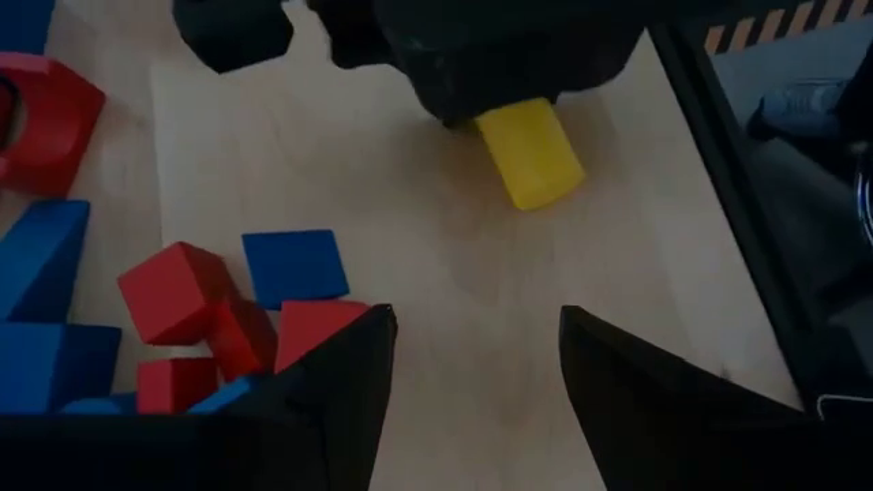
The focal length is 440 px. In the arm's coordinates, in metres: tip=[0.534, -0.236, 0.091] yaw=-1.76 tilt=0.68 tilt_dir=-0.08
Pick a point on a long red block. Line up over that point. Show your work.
Long red block: at (314, 319)
Spot straight below the gripper: (483, 356)
Error right in the picture ≈ -0.061 m
Error up in the picture ≈ 0.011 m
Picture right, in the arm's axes = (cos(yaw), sin(yaw)) = (cos(-1.76), sin(-1.76)) = (-0.188, -0.982)
Picture up, in the arm's axes = (-sin(yaw), cos(yaw)) = (0.982, -0.188)
Move = error right × picture right + error up × picture up = -0.061 × (-0.188, -0.982) + 0.011 × (0.982, -0.188) = (0.022, 0.058) m
Target = tip + move = (0.534, -0.236) + (0.022, 0.058) = (0.556, -0.178) m
Length of the move = √(0.022² + 0.058²) = 0.062 m
Already lined up (within 0.02 m)? 0.062 ≥ 0.02, so no
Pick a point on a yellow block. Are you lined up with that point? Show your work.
Yellow block: at (523, 131)
Spot straight below the gripper: (483, 356)
Error right in the picture ≈ 0.019 m
Error up in the picture ≈ 0.083 m
Picture right, in the arm's axes = (cos(yaw), sin(yaw)) = (cos(-1.76), sin(-1.76)) = (-0.188, -0.982)
Picture up, in the arm's axes = (-sin(yaw), cos(yaw)) = (0.982, -0.188)
Move = error right × picture right + error up × picture up = 0.019 × (-0.188, -0.982) + 0.083 × (0.982, -0.188) = (0.078, -0.034) m
Target = tip + move = (0.534, -0.236) + (0.078, -0.034) = (0.612, -0.270) m
Length of the move = √(0.078² + (-0.034)²) = 0.085 m
Lined up (within 0.02 m)? 0.085 ≥ 0.02, so no
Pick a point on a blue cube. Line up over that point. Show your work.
Blue cube: at (295, 263)
Spot straight below the gripper: (483, 356)
Error right in the picture ≈ -0.076 m
Error up in the picture ≈ 0.036 m
Picture right, in the arm's axes = (cos(yaw), sin(yaw)) = (cos(-1.76), sin(-1.76)) = (-0.188, -0.982)
Picture up, in the arm's axes = (-sin(yaw), cos(yaw)) = (0.982, -0.188)
Move = error right × picture right + error up × picture up = -0.076 × (-0.188, -0.982) + 0.036 × (0.982, -0.188) = (0.050, 0.068) m
Target = tip + move = (0.534, -0.236) + (0.050, 0.068) = (0.584, -0.168) m
Length of the move = √(0.050² + 0.068²) = 0.084 m
Already lined up (within 0.02 m)? 0.084 ≥ 0.02, so no
